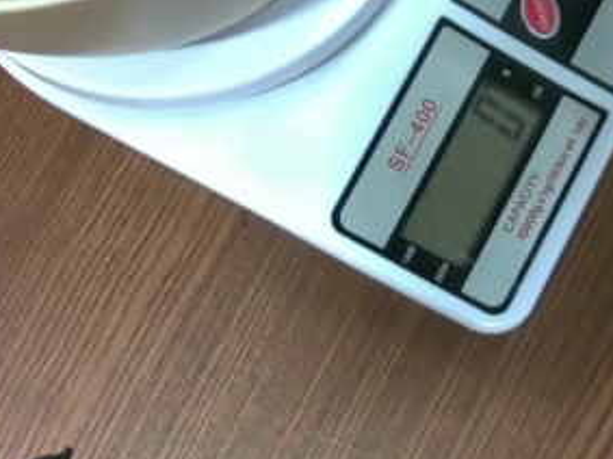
Estimate the true distance between the spot at pixel <256, 42> and the spot at pixel <239, 347>. Roughly is fine.
Answer:
Around 9cm
Estimate how far from the lens the spot at pixel <416, 319> is. Roughly is fine.
Answer:
Around 21cm
Depth reading at the spot at pixel <256, 42>? Roughly is fine.
Answer:
Around 19cm
Depth to the spot at pixel <410, 308>, please. Roughly is fine.
Answer:
Around 21cm
